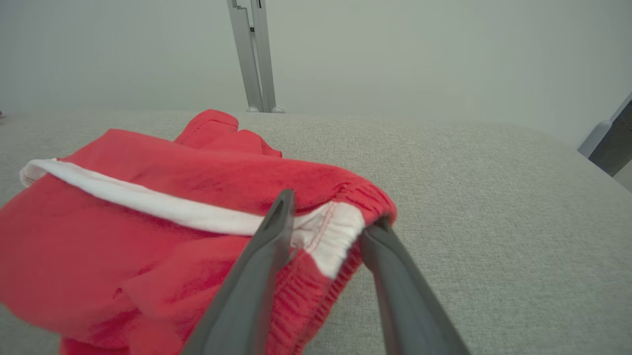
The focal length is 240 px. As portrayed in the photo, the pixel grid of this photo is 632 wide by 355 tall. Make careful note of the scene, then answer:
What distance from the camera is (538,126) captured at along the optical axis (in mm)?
669

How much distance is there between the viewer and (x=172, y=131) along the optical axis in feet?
1.02

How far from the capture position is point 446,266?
176 millimetres

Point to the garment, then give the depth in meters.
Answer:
(147, 236), 0.140 meters

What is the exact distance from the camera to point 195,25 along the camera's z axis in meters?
0.54

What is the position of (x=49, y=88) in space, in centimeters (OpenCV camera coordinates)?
(-74.1, -24.8, 63.7)

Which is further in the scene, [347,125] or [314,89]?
[314,89]

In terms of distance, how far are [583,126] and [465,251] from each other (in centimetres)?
83.6

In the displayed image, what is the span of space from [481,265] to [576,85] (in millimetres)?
750

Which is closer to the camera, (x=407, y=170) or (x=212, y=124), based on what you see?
(x=212, y=124)

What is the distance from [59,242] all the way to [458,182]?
326 millimetres

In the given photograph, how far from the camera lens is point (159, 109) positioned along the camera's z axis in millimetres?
675

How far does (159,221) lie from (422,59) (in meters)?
0.62

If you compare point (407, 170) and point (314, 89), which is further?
point (314, 89)

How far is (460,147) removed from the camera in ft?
0.99

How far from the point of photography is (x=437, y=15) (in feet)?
1.67

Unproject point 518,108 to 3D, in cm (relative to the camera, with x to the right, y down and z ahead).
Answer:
(54.2, -18.5, 63.7)

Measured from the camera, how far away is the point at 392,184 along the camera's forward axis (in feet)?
0.78
